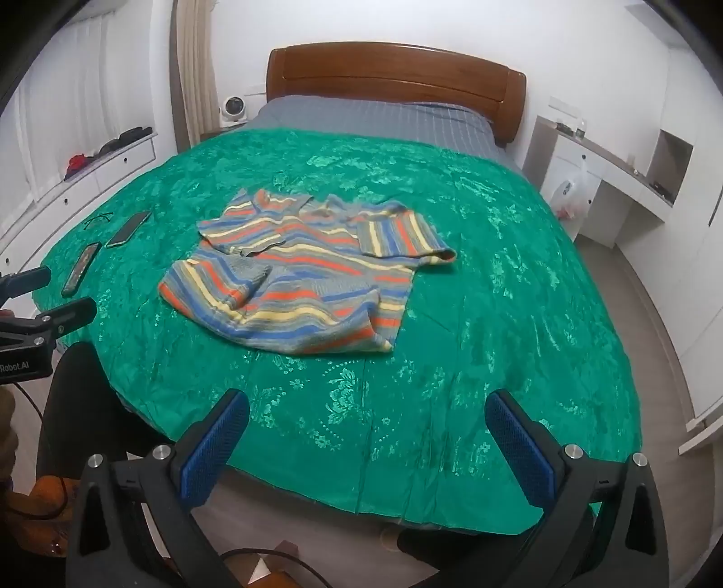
Compute the depth of the surface at <159, 461> in camera coordinates. I need it in centimetres. approx. 6.2 cm
Okay, how far behind the surface at <302, 291> does the surface at <565, 157> sit? I need it in centimetres. approx. 82.5 cm
how far away is the surface at <222, 120> from the camera in this shot
I need it in centimetres. approx. 167.7 cm
